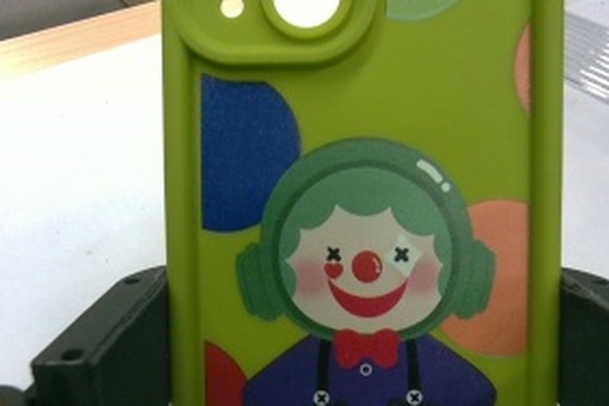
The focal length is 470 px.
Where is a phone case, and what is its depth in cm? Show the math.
Pixel: (366, 111)
Endpoints: (169, 259), (558, 259)
Apparent size = 558 - 169 = 389 px
Real size ≈ 6.9 cm
Depth = focal length × real size / apparent size = 470 × 6.9 / 389 = 8.3 cm
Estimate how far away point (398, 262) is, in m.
0.081
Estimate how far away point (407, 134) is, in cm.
7.9
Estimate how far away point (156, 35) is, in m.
0.333
